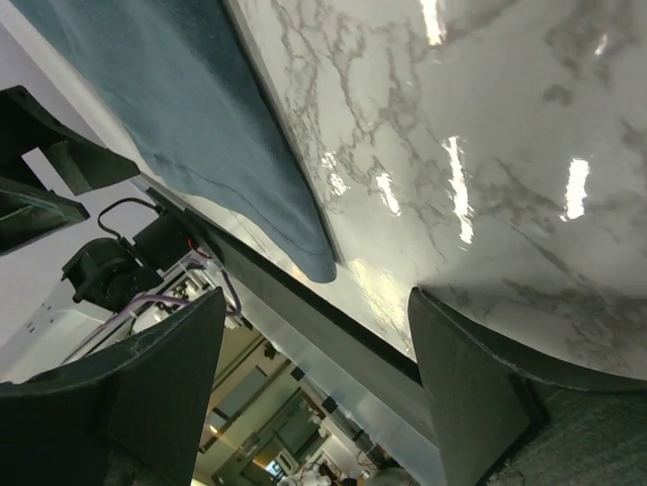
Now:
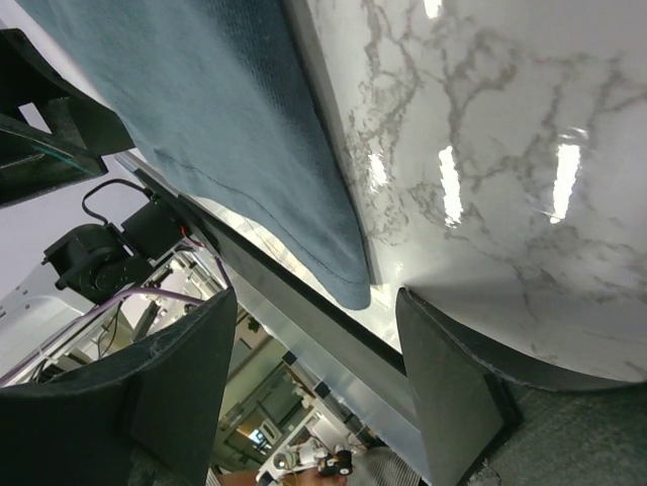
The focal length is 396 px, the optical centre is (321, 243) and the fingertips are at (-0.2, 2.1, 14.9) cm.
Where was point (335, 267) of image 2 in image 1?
[299, 240]
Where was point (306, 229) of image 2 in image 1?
[276, 210]
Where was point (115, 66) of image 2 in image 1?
[116, 78]
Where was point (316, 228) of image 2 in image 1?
[283, 207]
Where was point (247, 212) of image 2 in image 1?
[232, 205]
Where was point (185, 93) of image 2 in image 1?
[173, 98]
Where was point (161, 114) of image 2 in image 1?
[157, 120]
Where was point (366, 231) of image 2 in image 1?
[320, 204]
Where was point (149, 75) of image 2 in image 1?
[144, 85]
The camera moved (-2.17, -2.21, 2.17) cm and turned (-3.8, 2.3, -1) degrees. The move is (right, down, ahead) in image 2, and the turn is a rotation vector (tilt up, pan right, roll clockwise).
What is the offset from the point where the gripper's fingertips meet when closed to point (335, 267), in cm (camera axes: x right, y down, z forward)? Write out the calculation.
Same point in image 1: (299, 240)
Lens distortion: small
Corrected for the turn = (299, 240) rotated by (3.8, -2.3, 1) degrees = (283, 213)
Disparity in y = 213 − 267 = -54 px
Pixels from centre = 213 − 243 = -30 px
Depth = (focal length × move down − pixels from centre × move ahead) ÷ disparity = (396 × (-2.21) − (-30) × 2.17) ÷ (-54) = (-875.16 − (-65.1)) ÷ (-54) = -810.06 ÷ (-54) = 15.0 cm
Right of the camera = (x − centre x) × depth ÷ focal length = (335 − 321) × 15.0 ÷ 396 = 0.5 cm
Down from the camera = (y − centre y) × depth ÷ focal length = (267 − 243) × 15.0 ÷ 396 = 0.9 cm
Offset = (right, down, depth) − fingertips = (0.5, 0.9, 15.0) − (-0.2, 2.1, 14.9) = (0.7, -1.2, 0.1) cm
Between the fingers? maybe
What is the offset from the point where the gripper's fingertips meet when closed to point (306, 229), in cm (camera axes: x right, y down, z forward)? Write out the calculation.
Same point in image 1: (276, 210)
Lens distortion: small
Corrected for the turn = (276, 210) rotated by (3.8, -2.3, 1) degrees = (260, 182)
Disparity in y = 182 − 229 = -47 px
Pixels from centre = 182 − 243 = -61 px
Depth = (focal length × move down − pixels from centre × move ahead) ÷ disparity = (396 × (-2.21) − (-61) × 2.17) ÷ (-47) = (-875.16 − (-132.37)) ÷ (-47) = -742.79 ÷ (-47) = 15.8 cm
Right of the camera = (x − centre x) × depth ÷ focal length = (306 − 321) × 15.8 ÷ 396 = -0.6 cm
Down from the camera = (y − centre y) × depth ÷ focal length = (229 − 243) × 15.8 ÷ 396 = -0.6 cm
Offset = (right, down, depth) − fingertips = (-0.6, -0.6, 15.8) − (-0.2, 2.1, 14.9) = (-0.4, -2.7, 0.9) cm
Between the fingers? no
